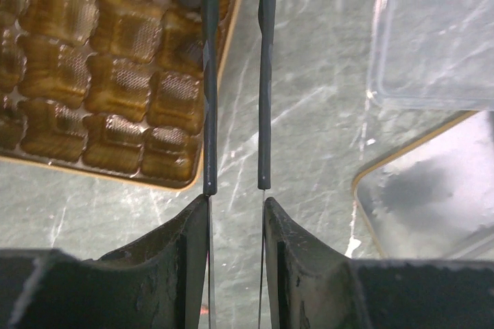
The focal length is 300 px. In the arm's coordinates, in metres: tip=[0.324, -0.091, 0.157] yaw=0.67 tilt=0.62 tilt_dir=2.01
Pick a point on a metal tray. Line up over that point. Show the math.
Metal tray: pixel (441, 195)
Spot straight below the gripper: (219, 142)
Gap right in the image ≈ 0.256 m
Gap up in the image ≈ -0.068 m
Image right, in the arm's axes = (cos(yaw), sin(yaw)) = (cos(0.67), sin(0.67)) = (0.784, 0.621)
Image up, in the arm's axes = (-sin(yaw), cos(yaw)) = (-0.621, 0.784)
Move = gap right × image right + gap up × image up = 0.256 × (0.784, 0.621) + (-0.068) × (-0.621, 0.784) = (0.243, 0.106) m
Target = tip + move = (0.324, -0.091) + (0.243, 0.106) = (0.567, 0.015) m
Distance to move = √(0.243² + 0.106²) = 0.265 m
Lined up already (within 0.02 m)? 0.265 ≥ 0.02, so no
